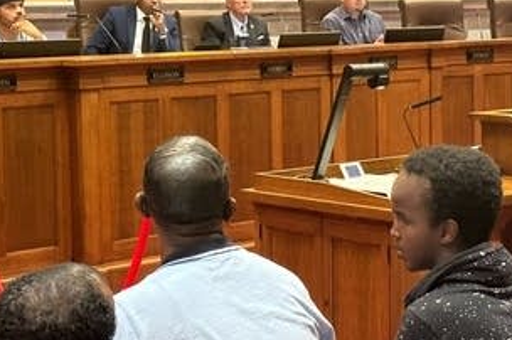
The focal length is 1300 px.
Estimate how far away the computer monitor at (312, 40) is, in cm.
639.5
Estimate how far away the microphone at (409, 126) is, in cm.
622.7
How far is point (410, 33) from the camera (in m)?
6.801
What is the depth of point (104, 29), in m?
7.113
